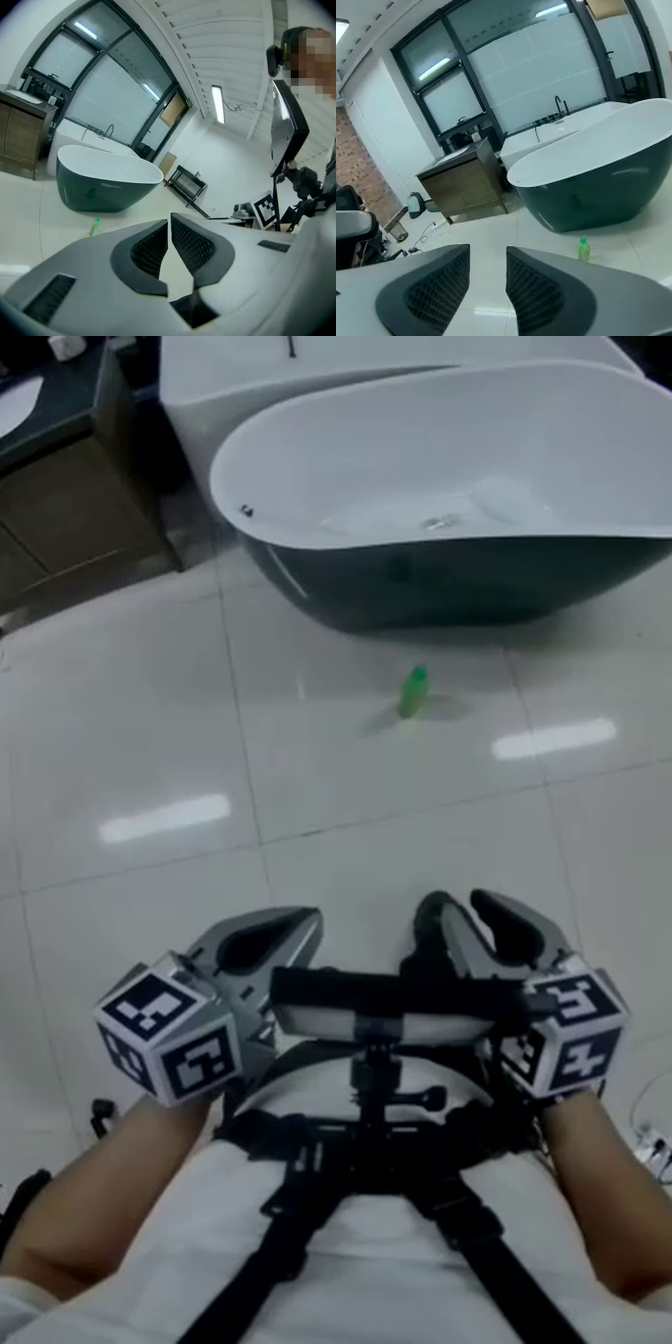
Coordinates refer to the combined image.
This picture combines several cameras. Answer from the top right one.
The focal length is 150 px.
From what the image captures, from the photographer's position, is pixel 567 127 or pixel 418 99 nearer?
pixel 567 127

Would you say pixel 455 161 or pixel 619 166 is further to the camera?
pixel 455 161

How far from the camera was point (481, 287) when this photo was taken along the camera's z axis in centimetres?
86.1

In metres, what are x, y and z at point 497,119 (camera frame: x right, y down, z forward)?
(-0.077, -0.662, 2.027)

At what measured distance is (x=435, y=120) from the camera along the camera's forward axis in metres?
2.103

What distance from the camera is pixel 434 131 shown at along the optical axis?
2.135m

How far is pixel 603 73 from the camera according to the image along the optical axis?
160.3 centimetres

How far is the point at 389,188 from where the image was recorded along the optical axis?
2.382 metres

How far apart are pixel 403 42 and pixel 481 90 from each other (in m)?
1.453

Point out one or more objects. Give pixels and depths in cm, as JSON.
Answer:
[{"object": "bottle", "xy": [583, 248], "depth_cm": 72.1}]

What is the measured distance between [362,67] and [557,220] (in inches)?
121.18

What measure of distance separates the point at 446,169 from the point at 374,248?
95.9 cm

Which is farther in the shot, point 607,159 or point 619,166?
point 607,159

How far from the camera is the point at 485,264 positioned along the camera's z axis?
40.47 inches

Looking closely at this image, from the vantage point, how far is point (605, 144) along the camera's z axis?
45.09 inches

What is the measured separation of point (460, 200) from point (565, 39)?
2.240 m

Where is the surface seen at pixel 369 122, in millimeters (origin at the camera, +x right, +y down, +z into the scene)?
(-2104, -735, 1890)

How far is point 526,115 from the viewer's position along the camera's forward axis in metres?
1.970
